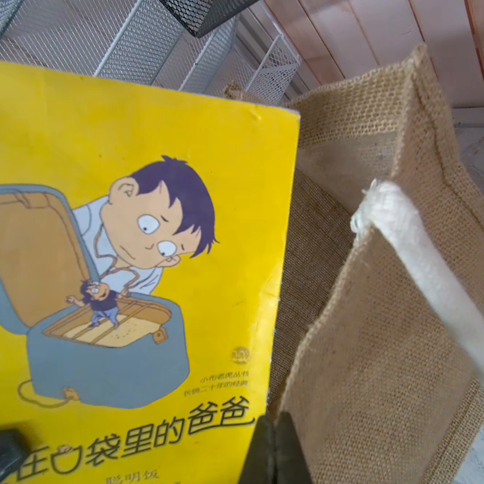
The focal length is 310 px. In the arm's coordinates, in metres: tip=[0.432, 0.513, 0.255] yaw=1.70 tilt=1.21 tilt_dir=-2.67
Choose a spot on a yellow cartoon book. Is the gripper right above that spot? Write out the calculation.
Yellow cartoon book: at (71, 214)
Where the gripper would land: (481, 469)
Error right in the picture ≈ -0.030 m
Error up in the picture ≈ 0.055 m
Picture right, in the arm's axes = (cos(yaw), sin(yaw)) = (cos(1.70), sin(1.70)) = (-0.129, 0.992)
Picture up, in the arm's axes = (-sin(yaw), cos(yaw)) = (-0.992, -0.129)
Move = error right * picture right + error up * picture up = -0.030 * (-0.129, 0.992) + 0.055 * (-0.992, -0.129) = (-0.051, -0.037) m
Goal = tip + move = (0.432, 0.513) + (-0.051, -0.037) = (0.381, 0.476) m
Length of the move = sqrt((-0.051)^2 + (-0.037)^2) = 0.063 m
Lined up (within 0.02 m)? 0.063 >= 0.02, so no
